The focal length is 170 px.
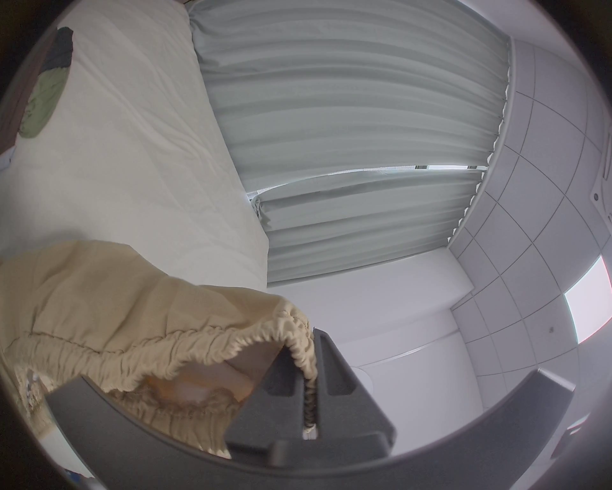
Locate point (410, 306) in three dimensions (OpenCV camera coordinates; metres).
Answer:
(1.331, 0.782, 1.820)

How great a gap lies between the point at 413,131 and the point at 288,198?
1.136 m

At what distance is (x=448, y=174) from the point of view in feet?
4.069

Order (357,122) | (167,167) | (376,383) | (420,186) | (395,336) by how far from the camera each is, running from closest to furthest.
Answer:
(167,167), (357,122), (420,186), (376,383), (395,336)

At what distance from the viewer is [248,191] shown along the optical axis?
122.5 centimetres

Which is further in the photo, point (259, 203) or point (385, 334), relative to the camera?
point (385, 334)

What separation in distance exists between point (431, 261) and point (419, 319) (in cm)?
89.9

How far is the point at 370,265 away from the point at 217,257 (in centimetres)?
196.8

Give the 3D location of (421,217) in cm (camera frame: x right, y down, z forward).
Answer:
(130.3, -31.0, 160.8)

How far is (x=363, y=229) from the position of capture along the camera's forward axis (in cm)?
166.8

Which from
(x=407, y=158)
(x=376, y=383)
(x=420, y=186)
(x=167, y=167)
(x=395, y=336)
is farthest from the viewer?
(x=395, y=336)

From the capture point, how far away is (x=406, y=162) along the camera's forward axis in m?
1.142

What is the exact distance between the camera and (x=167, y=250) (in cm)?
38.6

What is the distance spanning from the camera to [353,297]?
6.578 feet

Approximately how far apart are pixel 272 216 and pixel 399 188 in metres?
1.143

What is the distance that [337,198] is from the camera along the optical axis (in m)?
1.325

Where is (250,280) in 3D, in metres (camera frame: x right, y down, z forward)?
(-0.342, 0.216, 0.983)

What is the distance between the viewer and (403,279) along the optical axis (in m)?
2.014

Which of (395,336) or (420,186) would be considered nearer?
(420,186)

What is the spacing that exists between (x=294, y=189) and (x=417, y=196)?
3.832 ft

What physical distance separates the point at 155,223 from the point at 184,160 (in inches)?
12.01

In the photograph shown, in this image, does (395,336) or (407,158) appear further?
(395,336)

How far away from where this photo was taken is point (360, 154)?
109.4 centimetres
